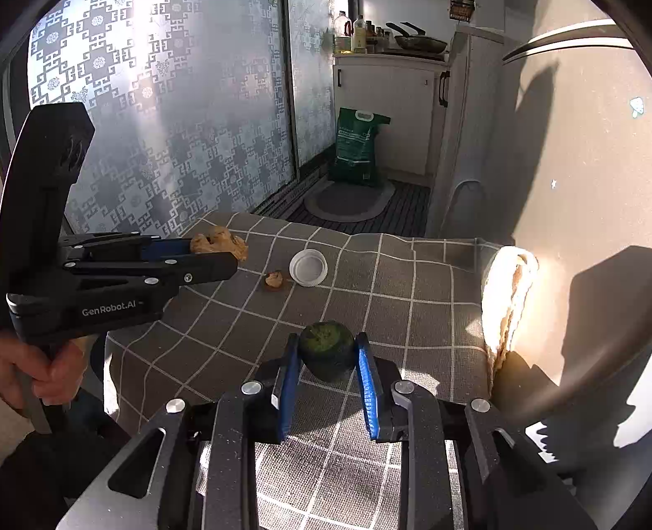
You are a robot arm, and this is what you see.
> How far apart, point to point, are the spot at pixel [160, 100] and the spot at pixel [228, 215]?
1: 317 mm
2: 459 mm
2
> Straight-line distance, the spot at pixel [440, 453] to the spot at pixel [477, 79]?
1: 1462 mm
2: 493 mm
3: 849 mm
2
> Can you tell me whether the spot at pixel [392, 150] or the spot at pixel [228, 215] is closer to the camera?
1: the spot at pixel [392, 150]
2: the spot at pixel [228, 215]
2
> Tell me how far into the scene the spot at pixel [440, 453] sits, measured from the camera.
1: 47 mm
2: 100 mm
1
